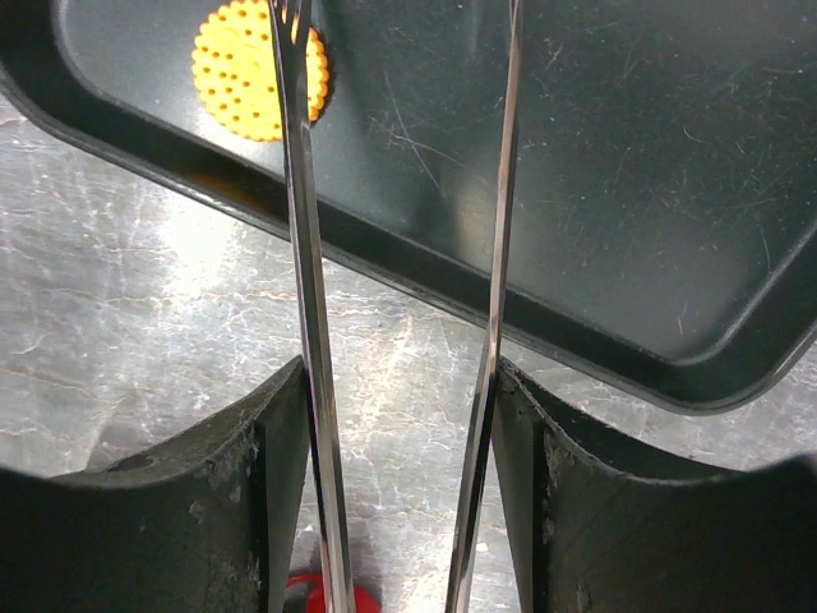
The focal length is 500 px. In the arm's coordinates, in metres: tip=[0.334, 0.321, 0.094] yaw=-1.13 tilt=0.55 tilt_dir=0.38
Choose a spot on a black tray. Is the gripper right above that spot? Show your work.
Black tray: pixel (665, 249)
Going straight down, the gripper lands at: (393, 289)
Error right in the picture ≈ 0.122 m
Error up in the picture ≈ 0.018 m
Picture right, in the arm's axes = (cos(yaw), sin(yaw)) = (cos(-1.13), sin(-1.13)) = (0.427, -0.904)
Picture up, in the arm's axes = (-sin(yaw), cos(yaw)) = (0.904, 0.427)
Move = error right × picture right + error up × picture up = 0.122 × (0.427, -0.904) + 0.018 × (0.904, 0.427) = (0.068, -0.103) m
Goal = tip + move = (0.334, 0.321) + (0.068, -0.103) = (0.402, 0.218) m
Distance to move = √(0.068² + (-0.103)²) = 0.123 m
Lined up (within 0.02 m)? 0.123 ≥ 0.02, so no
